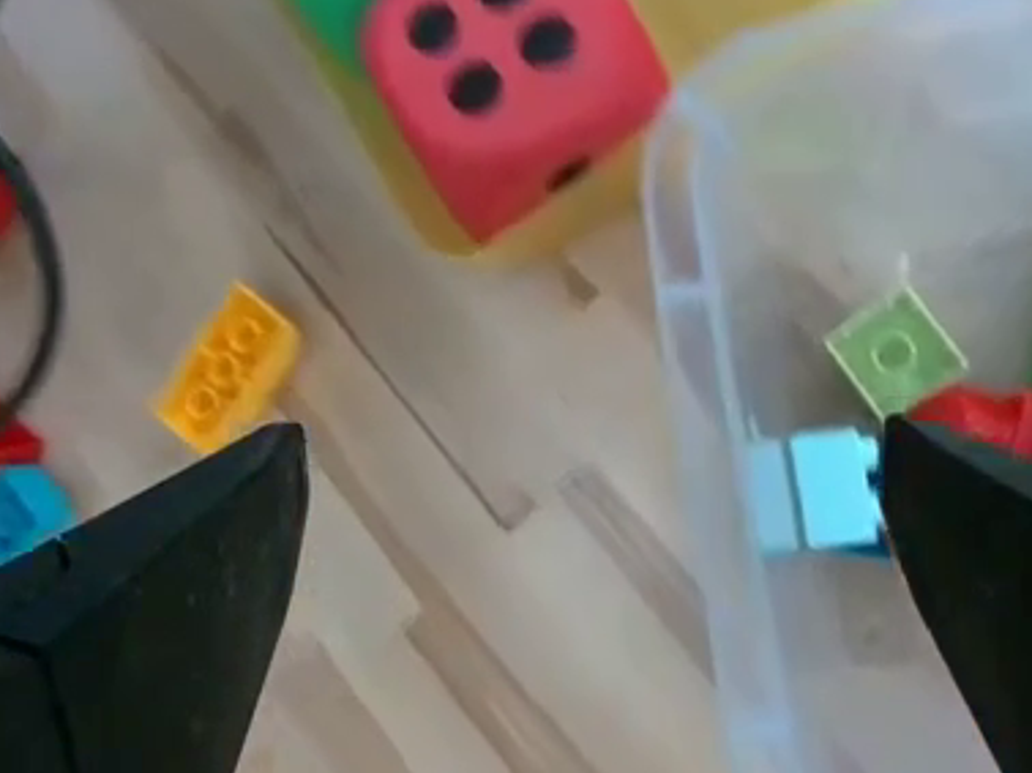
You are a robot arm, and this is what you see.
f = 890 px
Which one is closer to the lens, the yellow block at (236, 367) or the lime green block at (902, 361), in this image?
the lime green block
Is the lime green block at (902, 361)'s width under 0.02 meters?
no
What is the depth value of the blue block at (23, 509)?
about 37.0 centimeters
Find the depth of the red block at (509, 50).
about 26.3 centimeters
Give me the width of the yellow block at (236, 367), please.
about 3.7 centimeters
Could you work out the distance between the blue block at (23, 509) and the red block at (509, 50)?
about 28.1 centimeters
